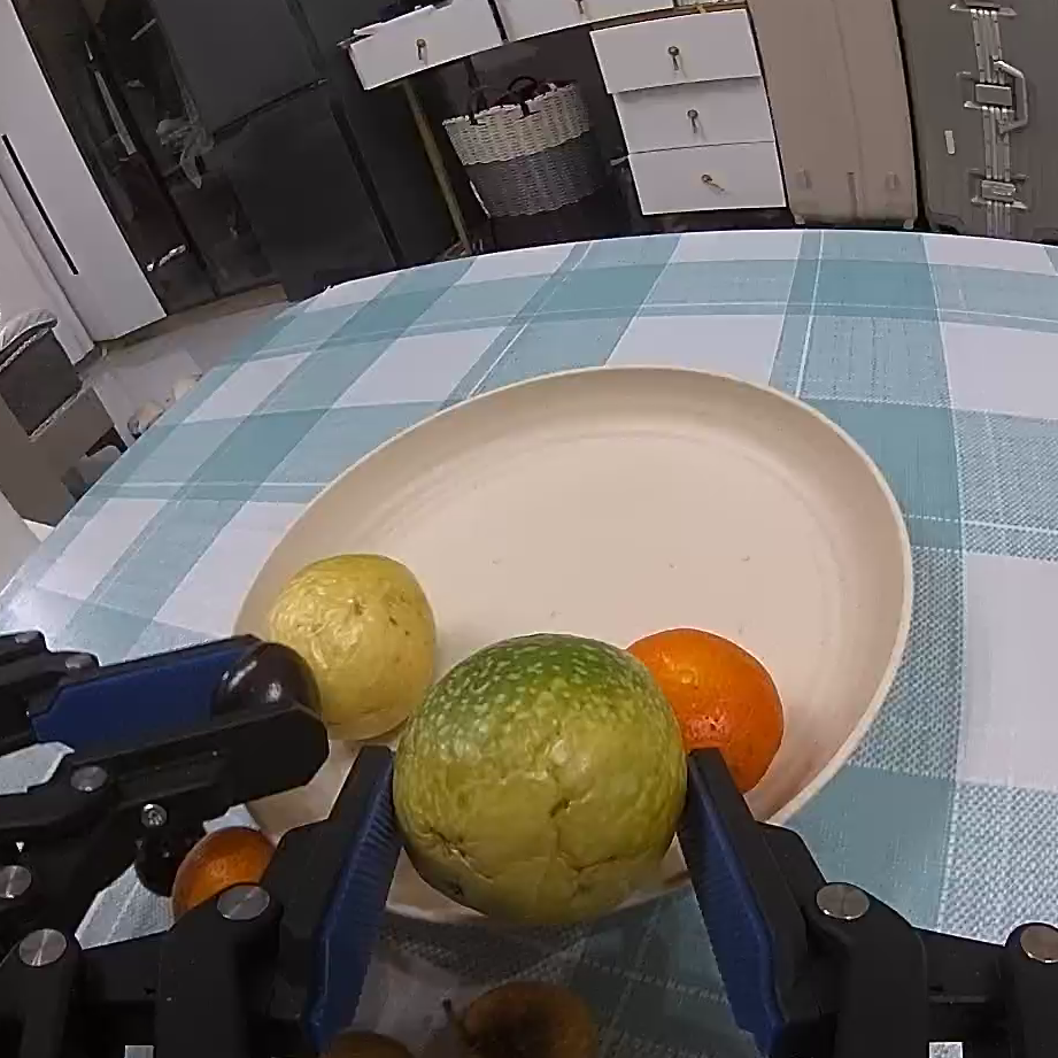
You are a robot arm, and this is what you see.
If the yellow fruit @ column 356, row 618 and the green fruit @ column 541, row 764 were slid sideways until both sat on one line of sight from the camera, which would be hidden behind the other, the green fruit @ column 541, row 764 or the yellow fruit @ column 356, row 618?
the yellow fruit
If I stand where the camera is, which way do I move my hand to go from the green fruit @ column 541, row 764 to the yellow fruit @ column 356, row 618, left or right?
left
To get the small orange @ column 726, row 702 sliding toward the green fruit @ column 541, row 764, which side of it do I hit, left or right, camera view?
right
